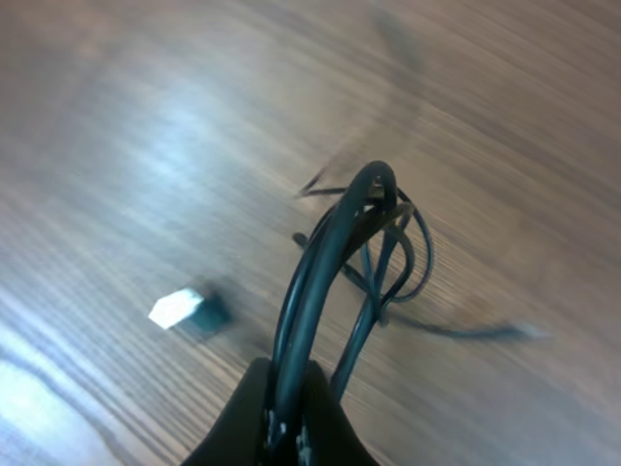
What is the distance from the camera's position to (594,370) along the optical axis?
0.342 m

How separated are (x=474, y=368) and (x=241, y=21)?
1.141 feet

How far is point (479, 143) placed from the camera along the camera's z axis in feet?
1.178

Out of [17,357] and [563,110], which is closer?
[17,357]

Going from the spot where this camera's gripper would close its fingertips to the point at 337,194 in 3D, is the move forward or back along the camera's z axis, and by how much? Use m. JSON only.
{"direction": "forward", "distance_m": 0.252}

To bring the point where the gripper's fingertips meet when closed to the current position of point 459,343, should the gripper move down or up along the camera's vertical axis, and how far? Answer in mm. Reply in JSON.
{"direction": "down", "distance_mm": 54}

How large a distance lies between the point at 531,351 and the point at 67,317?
371mm

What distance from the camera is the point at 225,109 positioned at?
0.351 metres

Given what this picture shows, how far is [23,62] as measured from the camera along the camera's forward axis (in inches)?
13.65

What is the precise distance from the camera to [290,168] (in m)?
0.348

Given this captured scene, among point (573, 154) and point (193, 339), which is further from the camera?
point (573, 154)

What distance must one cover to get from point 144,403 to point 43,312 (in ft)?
0.359

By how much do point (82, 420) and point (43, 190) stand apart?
0.616ft

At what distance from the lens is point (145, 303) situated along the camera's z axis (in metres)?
0.329

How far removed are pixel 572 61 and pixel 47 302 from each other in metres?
0.486

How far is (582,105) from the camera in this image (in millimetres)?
368

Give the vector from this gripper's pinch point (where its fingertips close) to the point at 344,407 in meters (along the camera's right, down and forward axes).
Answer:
(0.033, 0.102, 0.234)

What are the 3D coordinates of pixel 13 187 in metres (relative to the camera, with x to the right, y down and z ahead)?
(-0.248, -0.038, 0.334)

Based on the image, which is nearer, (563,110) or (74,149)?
(74,149)

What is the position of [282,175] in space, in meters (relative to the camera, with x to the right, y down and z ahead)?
(-0.023, -0.048, 0.347)

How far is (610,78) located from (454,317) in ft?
0.814

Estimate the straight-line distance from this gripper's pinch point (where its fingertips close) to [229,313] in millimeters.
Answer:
246

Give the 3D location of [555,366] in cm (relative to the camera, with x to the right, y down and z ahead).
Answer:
(19.4, 10.6, 34.1)

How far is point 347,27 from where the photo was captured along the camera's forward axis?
1.199 ft

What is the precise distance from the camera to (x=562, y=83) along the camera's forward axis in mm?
369
